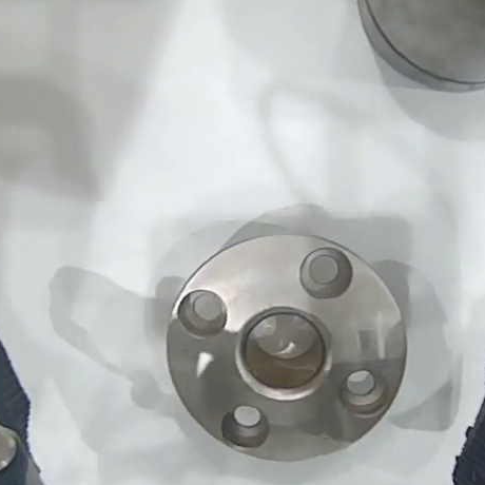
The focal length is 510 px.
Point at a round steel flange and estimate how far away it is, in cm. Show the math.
Pixel: (285, 341)
Edge pixels: (167, 347), (405, 347)
Apparent size = 405 − 167 = 238 px
Real size ≈ 5.2 cm
Depth = focal length × real size ÷ apparent size = 510 × 5.2 ÷ 238 = 11.1 cm
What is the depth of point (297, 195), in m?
0.131
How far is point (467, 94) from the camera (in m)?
0.122
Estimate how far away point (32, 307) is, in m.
0.146
